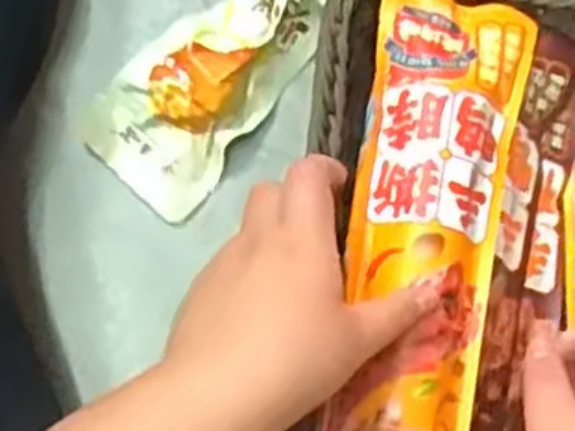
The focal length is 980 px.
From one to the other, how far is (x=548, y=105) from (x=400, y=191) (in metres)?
0.116

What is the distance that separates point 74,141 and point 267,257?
0.200 m

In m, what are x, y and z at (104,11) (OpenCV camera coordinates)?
(-0.110, -0.122, 0.595)

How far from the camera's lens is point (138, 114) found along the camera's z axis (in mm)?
570

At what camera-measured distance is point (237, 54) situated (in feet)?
1.865

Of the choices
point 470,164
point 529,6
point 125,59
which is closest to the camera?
point 470,164

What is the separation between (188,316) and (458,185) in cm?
14.7

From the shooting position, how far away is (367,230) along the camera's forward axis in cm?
47.7

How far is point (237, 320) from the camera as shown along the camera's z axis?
40.0cm

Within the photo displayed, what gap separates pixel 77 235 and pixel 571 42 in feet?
0.957

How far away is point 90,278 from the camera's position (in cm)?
55.3

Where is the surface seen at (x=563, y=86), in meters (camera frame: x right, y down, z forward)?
(0.147, -0.068, 0.537)

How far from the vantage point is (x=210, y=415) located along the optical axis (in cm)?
37.3

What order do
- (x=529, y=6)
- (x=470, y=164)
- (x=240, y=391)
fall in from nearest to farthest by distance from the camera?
(x=240, y=391)
(x=470, y=164)
(x=529, y=6)

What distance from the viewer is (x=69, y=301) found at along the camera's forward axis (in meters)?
0.550

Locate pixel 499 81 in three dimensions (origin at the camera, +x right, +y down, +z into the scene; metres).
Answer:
(0.103, -0.065, 0.493)

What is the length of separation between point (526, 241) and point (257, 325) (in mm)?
190

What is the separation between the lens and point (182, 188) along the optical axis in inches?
22.31

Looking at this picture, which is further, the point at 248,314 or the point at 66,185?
the point at 66,185

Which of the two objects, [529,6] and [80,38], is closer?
[529,6]

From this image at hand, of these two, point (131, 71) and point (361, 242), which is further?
point (131, 71)

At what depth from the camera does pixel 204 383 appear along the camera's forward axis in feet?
1.240

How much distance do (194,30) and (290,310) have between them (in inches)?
9.33
